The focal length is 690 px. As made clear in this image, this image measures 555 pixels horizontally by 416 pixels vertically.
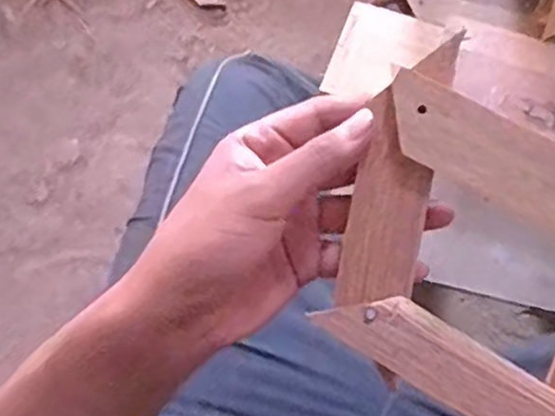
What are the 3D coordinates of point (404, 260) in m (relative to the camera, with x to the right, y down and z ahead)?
(0.061, 0.024, 0.320)

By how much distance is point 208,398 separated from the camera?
49.0cm

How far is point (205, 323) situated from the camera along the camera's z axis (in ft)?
1.05

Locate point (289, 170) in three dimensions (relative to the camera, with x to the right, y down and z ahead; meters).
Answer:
(0.008, -0.017, 0.306)

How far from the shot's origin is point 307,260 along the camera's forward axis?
34.8cm

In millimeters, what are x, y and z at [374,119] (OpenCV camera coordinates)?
(46, -41, 314)

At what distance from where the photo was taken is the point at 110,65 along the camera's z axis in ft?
4.09

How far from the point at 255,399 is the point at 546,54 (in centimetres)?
41.2

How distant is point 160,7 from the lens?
124.5 centimetres

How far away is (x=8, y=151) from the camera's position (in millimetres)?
1228

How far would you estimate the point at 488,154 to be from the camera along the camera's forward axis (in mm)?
296

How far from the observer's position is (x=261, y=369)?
1.629 ft

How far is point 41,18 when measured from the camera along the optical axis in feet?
4.26
